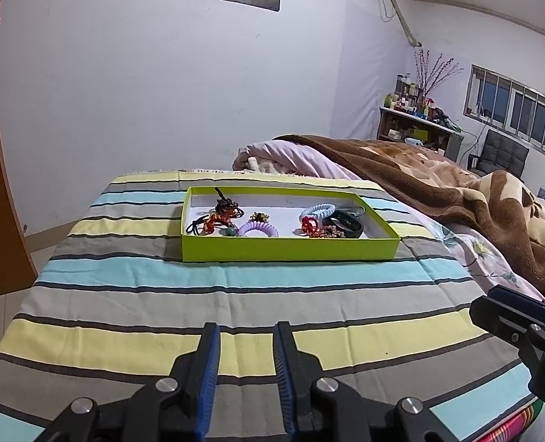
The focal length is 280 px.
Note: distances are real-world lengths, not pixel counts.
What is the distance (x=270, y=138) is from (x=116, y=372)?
1.700 m

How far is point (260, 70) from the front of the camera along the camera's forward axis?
1.481 m

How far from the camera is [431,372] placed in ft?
0.670

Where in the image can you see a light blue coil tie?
(318, 209)

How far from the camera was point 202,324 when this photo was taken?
0.754ft

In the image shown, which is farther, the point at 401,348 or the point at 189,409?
the point at 401,348

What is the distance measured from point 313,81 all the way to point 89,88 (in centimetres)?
137.0

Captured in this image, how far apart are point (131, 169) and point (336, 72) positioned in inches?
60.98

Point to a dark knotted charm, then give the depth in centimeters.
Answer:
[227,206], 40.9 centimeters

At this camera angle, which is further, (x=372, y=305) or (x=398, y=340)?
(x=372, y=305)

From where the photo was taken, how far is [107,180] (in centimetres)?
121.3

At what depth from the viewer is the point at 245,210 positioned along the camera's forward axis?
1.418 ft

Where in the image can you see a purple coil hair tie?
(259, 226)

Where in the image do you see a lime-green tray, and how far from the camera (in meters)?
(286, 256), 0.326 meters

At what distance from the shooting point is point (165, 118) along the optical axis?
1.276 metres

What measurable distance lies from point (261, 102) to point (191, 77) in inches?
18.28

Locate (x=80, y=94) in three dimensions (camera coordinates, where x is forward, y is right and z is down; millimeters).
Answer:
(955, -817, -599)

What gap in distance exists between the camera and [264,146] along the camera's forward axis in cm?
88.3

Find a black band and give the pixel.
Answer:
(347, 222)

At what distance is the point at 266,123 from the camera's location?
1.675m

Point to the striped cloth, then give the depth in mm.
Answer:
[203,304], 252 mm

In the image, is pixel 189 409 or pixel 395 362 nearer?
pixel 189 409

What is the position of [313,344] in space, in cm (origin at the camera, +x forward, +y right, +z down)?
(22.7, 3.7, 10.5)
